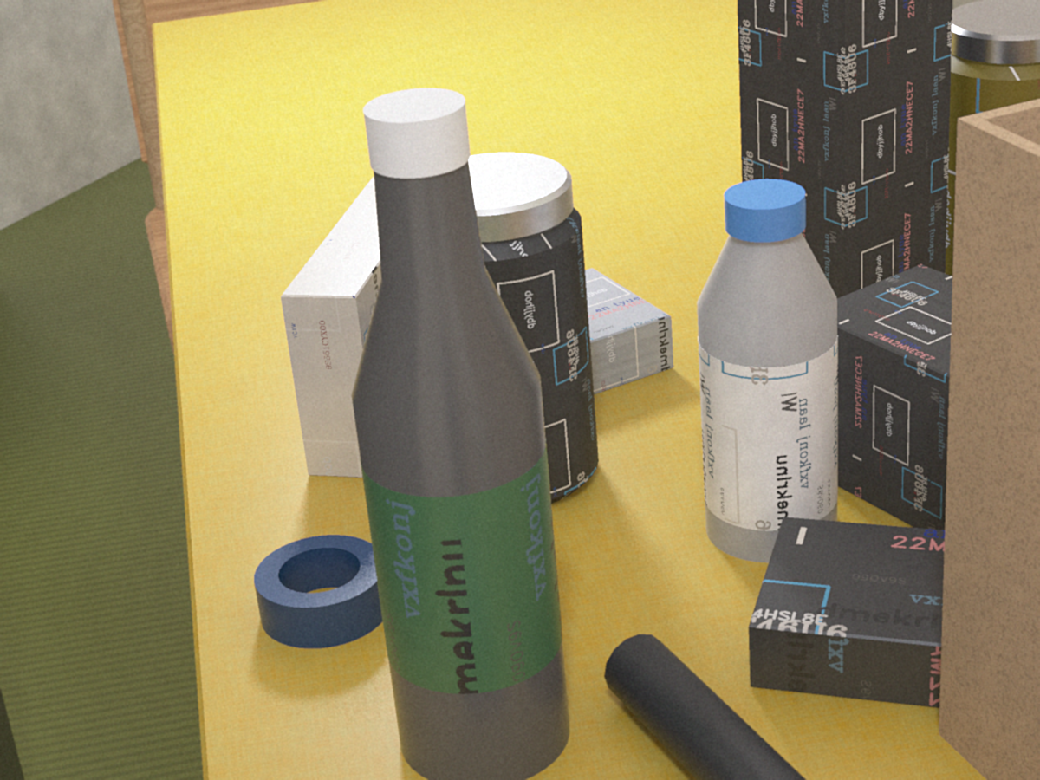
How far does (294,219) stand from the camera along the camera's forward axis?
1.091m

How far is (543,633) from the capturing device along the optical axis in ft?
1.979

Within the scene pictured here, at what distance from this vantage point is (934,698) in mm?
634

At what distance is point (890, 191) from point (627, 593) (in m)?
0.255

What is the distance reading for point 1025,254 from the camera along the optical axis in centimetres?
50.8

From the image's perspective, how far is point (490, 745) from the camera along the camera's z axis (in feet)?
1.999

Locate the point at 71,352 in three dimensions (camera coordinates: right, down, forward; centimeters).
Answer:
(-71.5, -6.0, 292.6)

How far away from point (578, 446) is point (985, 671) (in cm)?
23.2

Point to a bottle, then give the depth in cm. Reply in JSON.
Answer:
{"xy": [455, 469], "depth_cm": 56.0}

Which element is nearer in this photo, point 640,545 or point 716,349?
point 716,349

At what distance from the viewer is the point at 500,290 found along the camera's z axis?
0.722 metres

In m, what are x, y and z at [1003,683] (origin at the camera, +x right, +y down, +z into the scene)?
(0.152, 0.092, 0.576)

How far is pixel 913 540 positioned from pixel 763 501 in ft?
0.203

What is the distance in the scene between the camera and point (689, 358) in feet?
2.913

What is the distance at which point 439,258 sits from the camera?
0.544 meters

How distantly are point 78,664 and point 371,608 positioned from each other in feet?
5.075

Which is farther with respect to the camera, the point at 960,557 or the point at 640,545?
the point at 640,545
